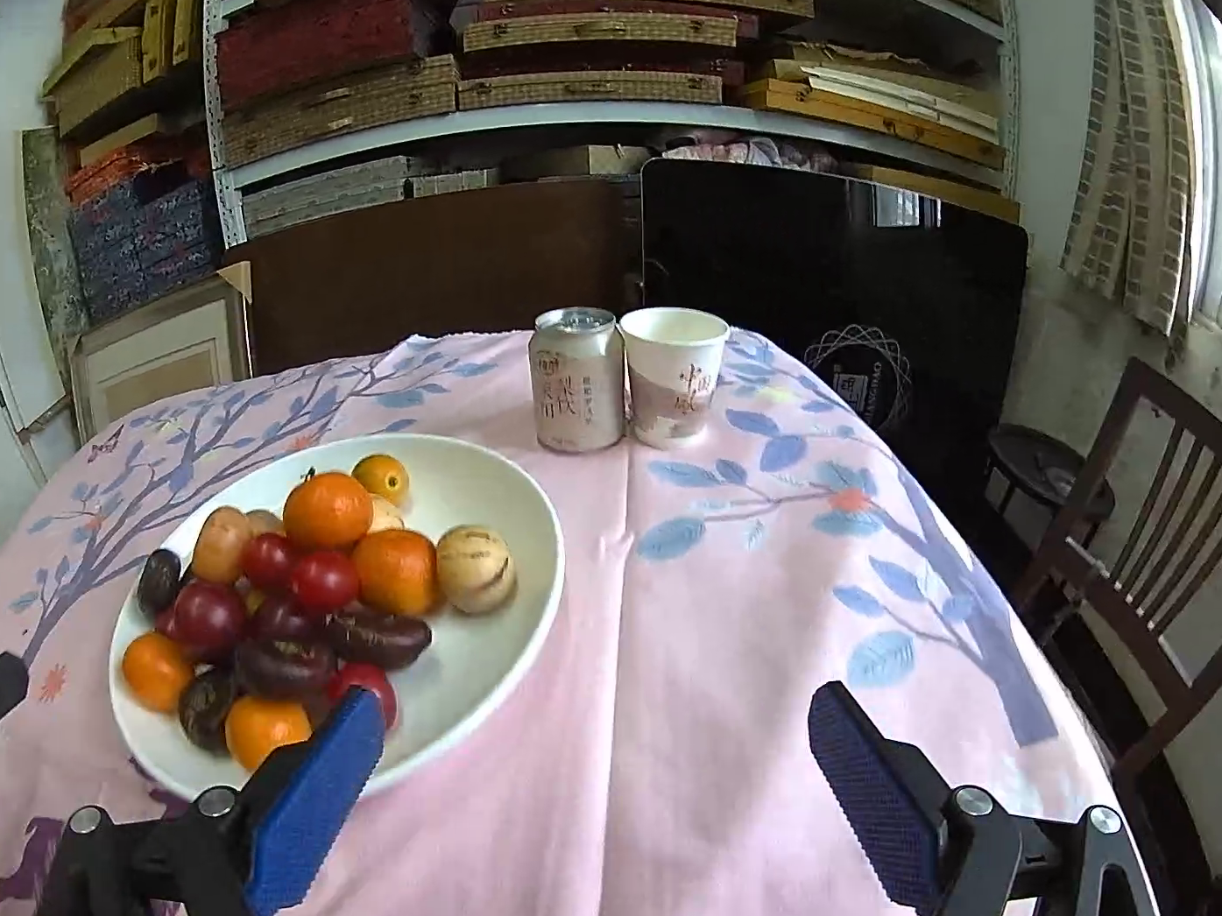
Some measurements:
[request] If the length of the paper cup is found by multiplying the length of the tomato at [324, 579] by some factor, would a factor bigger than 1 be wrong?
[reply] no
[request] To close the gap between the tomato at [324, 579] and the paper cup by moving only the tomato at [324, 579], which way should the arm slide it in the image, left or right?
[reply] right
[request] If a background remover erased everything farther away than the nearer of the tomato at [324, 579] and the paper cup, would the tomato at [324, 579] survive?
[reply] yes
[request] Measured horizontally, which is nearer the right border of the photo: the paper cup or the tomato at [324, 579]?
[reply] the paper cup
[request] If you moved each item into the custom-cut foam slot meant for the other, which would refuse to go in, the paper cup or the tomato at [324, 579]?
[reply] the paper cup
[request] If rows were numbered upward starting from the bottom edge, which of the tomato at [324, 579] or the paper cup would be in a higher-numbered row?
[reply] the paper cup
